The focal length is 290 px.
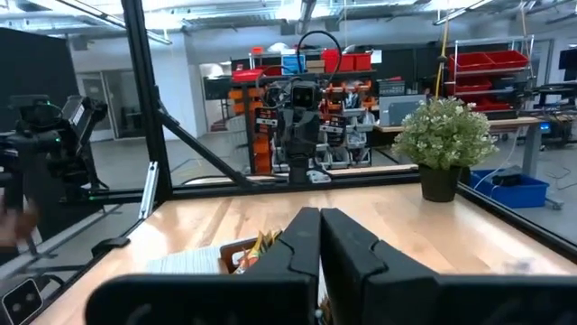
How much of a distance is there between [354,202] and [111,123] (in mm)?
5174

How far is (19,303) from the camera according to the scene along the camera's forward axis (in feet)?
1.159

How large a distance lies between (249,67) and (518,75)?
320.6 centimetres

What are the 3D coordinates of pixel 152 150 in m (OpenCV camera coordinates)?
(-0.340, -0.036, 0.721)

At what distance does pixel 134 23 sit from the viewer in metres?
0.668

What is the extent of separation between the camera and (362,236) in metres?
0.077

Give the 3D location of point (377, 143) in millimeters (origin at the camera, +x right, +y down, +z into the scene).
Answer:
(657, -160, 2243)

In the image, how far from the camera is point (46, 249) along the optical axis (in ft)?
7.168

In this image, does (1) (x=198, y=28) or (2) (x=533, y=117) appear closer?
(2) (x=533, y=117)

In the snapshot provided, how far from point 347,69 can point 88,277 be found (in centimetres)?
217.3

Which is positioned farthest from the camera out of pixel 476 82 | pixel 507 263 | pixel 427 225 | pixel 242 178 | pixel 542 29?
pixel 542 29

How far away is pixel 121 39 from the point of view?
4676 mm

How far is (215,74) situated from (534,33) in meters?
4.825

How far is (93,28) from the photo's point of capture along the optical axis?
4.585m

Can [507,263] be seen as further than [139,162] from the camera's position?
No

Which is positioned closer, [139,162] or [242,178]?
[242,178]

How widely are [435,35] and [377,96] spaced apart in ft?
10.465

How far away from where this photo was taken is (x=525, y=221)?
1.599ft

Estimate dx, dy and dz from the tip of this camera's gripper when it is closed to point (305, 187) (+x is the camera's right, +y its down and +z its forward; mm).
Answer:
(26, 39, 652)

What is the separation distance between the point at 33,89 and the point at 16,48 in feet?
0.908

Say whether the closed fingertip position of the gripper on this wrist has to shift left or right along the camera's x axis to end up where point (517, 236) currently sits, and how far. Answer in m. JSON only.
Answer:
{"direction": "right", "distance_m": 0.360}

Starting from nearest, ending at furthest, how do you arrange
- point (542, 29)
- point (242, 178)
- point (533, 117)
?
point (242, 178) → point (533, 117) → point (542, 29)

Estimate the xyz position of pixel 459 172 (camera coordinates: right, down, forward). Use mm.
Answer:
(349, 16, 606)

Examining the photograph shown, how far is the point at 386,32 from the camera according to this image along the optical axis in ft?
14.927

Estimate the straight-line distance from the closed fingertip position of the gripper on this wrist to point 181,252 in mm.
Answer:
462

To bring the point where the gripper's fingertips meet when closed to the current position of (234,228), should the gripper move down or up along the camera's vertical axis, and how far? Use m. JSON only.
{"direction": "down", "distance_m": 0.107}

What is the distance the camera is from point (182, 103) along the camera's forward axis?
4.818m
